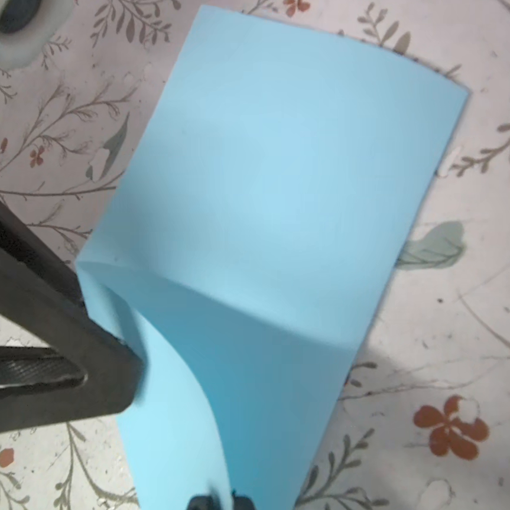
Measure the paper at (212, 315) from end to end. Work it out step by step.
Physical size ≈ 17.3 cm
Edge pixels: (137, 494), (332, 35)
Apparent size = √((332 - 137)² + (494 - 35)²) = 499 px
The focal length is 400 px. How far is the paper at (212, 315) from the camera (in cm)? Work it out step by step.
Distance = focal length · physical size / apparent size = 400 · 17.3 / 499 = 13.9 cm
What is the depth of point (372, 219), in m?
0.13
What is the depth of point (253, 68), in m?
0.16
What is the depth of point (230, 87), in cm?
16.5
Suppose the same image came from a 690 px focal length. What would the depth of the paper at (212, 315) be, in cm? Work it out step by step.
Distance = focal length · physical size / apparent size = 690 · 17.3 / 499 = 23.9 cm
